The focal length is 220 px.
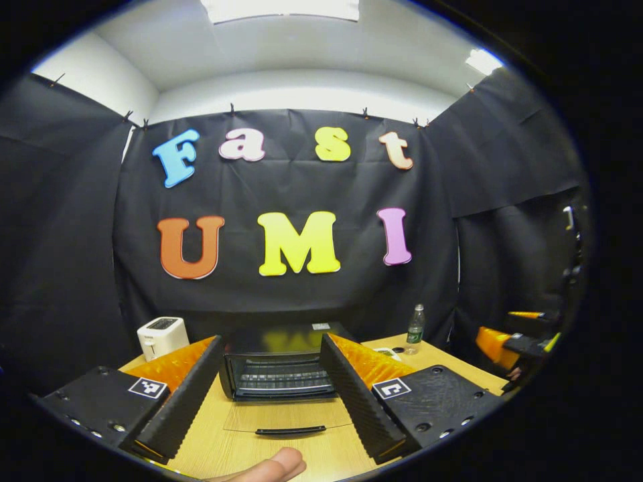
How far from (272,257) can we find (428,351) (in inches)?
28.89

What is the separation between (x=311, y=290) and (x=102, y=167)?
45.34 inches

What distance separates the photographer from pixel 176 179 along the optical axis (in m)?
0.80

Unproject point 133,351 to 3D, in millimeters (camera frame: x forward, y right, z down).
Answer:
(564, -826, 595)

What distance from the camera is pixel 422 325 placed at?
599 millimetres

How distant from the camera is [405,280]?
0.94m

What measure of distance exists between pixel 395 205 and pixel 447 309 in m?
0.65

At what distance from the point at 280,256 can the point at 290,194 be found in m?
0.32

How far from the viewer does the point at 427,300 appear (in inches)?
35.99

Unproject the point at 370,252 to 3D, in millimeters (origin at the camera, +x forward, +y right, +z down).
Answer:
(900, 213, 52)

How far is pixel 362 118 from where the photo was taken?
1155mm

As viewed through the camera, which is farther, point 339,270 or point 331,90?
point 331,90

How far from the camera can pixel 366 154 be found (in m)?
1.06

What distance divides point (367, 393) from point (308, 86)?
1.75 m

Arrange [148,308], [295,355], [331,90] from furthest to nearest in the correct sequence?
[331,90] → [148,308] → [295,355]

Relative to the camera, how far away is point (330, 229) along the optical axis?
2.993ft

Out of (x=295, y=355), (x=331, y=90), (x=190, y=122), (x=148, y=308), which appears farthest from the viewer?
(x=331, y=90)

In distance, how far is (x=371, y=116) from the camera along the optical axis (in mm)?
1162

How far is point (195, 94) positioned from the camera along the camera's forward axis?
961 millimetres

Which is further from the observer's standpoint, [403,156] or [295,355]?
[403,156]

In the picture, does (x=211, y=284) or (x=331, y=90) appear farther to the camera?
(x=331, y=90)

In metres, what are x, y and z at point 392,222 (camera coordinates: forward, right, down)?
(0.942, 0.330, -0.095)

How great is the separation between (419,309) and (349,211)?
56.6cm
